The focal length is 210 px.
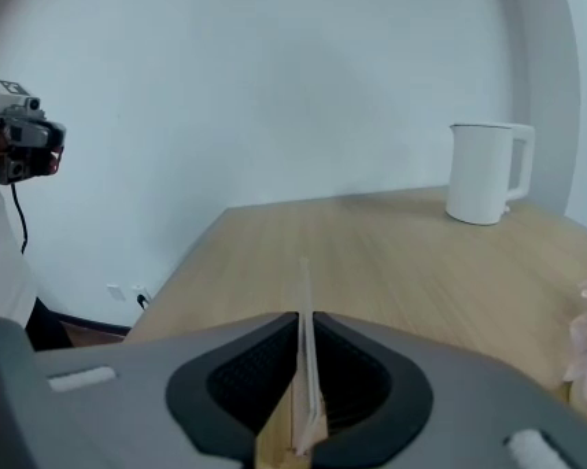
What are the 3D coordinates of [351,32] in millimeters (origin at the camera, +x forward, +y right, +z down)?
(424, 166, -581)

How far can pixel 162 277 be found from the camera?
84.5cm

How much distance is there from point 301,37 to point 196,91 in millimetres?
349

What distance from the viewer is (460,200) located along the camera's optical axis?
1.286 ft

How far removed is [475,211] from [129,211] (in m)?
1.10

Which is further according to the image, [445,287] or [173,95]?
[173,95]

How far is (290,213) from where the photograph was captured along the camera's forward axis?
0.59 m

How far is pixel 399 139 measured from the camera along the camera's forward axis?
22.37 inches

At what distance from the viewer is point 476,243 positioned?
0.33 m

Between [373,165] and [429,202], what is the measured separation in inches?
8.21

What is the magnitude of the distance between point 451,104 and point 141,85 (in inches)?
40.84

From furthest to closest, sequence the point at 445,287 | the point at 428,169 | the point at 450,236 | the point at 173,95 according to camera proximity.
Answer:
the point at 428,169
the point at 173,95
the point at 450,236
the point at 445,287

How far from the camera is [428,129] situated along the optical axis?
548 mm

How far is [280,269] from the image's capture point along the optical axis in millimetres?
368

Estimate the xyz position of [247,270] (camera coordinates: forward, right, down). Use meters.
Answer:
(0.378, -0.084, 0.067)

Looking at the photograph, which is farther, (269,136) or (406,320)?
(269,136)

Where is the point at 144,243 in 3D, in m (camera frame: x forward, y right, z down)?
(0.765, -0.617, 0.047)

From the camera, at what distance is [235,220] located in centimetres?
59.4

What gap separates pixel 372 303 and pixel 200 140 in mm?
640

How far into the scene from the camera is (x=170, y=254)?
78.4 centimetres

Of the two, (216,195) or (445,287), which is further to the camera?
(216,195)

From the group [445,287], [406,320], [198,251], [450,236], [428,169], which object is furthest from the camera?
[428,169]

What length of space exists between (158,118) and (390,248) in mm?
764
